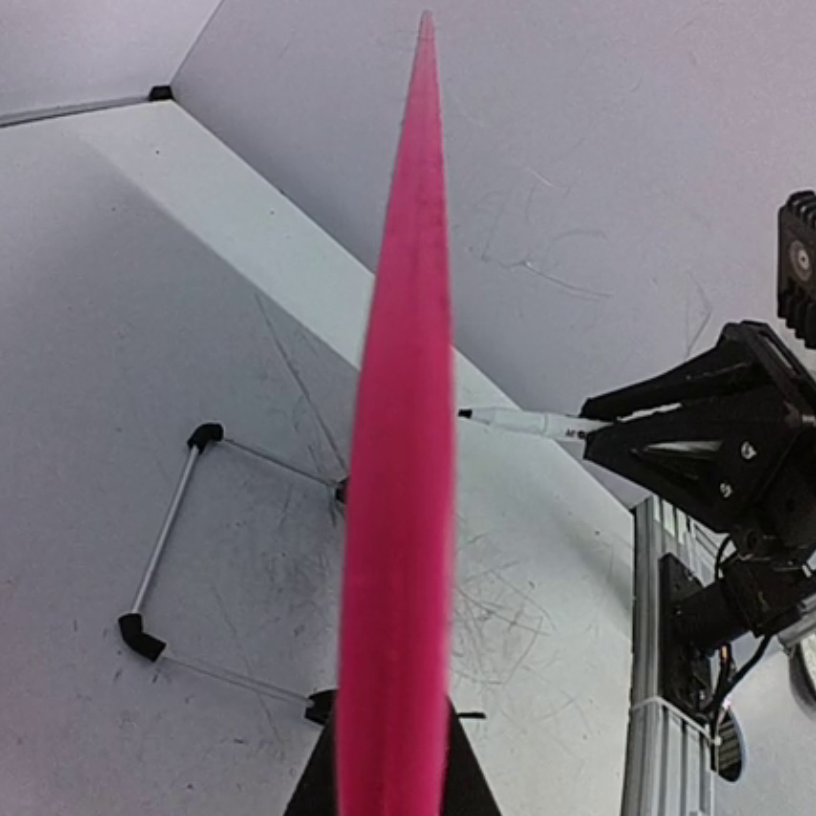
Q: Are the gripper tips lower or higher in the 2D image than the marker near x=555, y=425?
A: In the 2D image, the gripper tips appear lower than the marker near x=555, y=425.
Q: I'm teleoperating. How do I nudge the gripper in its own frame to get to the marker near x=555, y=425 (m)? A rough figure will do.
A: The gripper should go 0.06 m right, 0.03 m down and 0.15 m forward.
